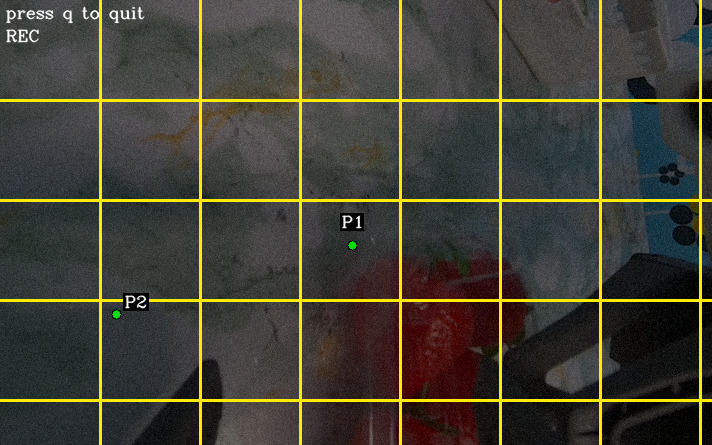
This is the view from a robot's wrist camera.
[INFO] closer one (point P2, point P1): point P2
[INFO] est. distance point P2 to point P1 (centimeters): 8.2
